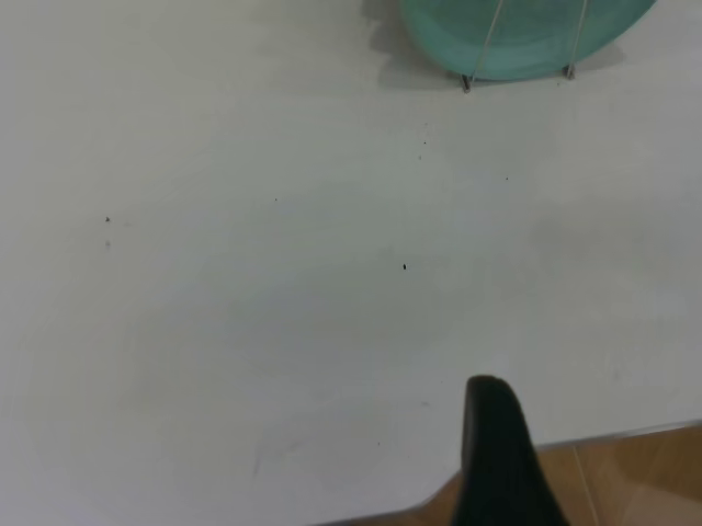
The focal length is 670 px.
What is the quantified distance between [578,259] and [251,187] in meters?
0.238

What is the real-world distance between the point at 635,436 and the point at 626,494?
3.5 centimetres

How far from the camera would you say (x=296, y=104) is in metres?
0.530

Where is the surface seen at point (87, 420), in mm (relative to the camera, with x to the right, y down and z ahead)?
(-168, 93, 420)

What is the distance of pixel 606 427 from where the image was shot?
41.3 cm

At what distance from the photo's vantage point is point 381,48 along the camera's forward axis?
556mm

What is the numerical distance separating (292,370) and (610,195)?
26.0cm

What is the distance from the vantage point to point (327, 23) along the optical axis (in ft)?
1.867

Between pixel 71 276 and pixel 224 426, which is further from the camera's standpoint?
pixel 71 276

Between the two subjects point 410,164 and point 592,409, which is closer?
point 592,409

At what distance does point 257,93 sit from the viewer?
53.6 cm

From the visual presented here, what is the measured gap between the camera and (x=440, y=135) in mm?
515

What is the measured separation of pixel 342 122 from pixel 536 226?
6.62 inches

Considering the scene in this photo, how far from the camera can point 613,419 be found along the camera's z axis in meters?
0.415

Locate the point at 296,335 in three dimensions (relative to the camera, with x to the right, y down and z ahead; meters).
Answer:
(-0.041, 0.043, 0.442)

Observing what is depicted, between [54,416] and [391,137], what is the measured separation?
303mm

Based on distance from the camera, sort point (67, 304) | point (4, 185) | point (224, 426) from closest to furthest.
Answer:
point (224, 426)
point (67, 304)
point (4, 185)

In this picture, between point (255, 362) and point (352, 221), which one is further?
point (352, 221)

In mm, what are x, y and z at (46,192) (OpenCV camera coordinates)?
(-228, -57, 495)

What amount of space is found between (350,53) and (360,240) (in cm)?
17.7

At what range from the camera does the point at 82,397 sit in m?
0.426

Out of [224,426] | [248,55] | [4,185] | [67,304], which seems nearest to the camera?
[224,426]

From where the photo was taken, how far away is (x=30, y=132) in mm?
520
